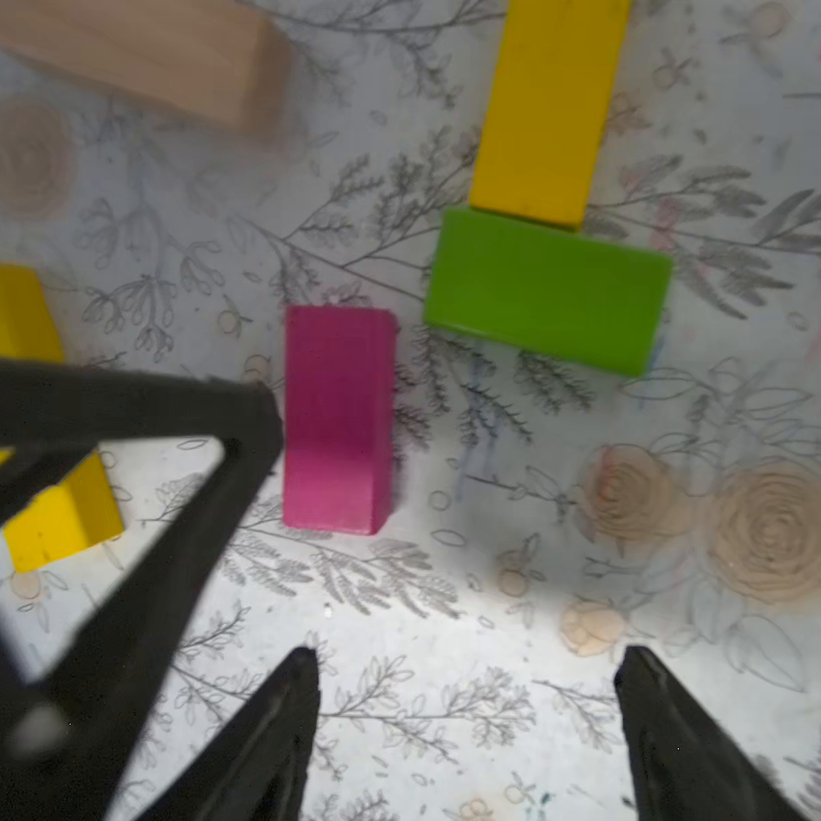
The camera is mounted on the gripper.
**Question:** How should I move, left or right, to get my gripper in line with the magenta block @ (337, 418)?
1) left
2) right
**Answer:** 1) left

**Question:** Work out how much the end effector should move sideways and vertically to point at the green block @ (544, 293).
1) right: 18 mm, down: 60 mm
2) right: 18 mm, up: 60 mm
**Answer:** 2) right: 18 mm, up: 60 mm

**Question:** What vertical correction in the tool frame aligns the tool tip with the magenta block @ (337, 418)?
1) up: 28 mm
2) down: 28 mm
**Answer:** 1) up: 28 mm

